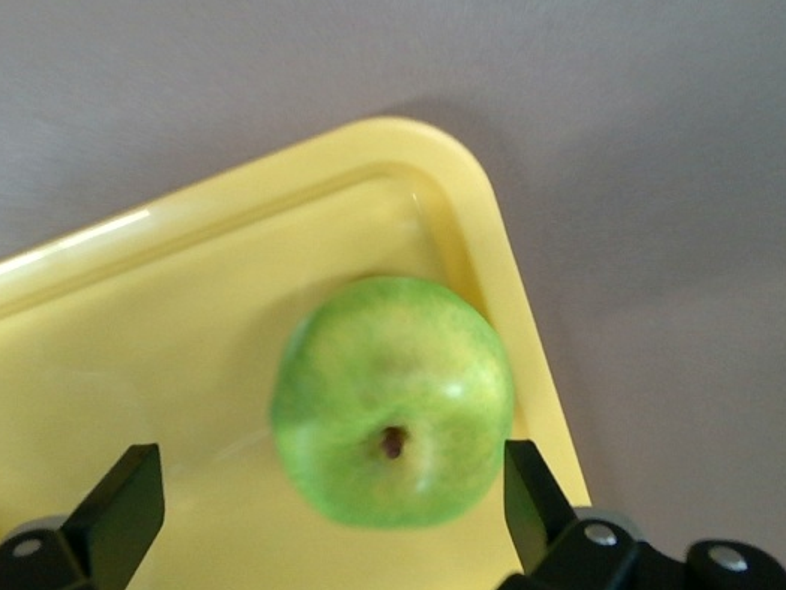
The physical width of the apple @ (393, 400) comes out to 8 centimeters.
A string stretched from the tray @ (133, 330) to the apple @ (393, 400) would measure 11 centimeters.
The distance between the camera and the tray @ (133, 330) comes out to 22 centimeters.
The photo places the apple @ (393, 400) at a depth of 17 centimeters.
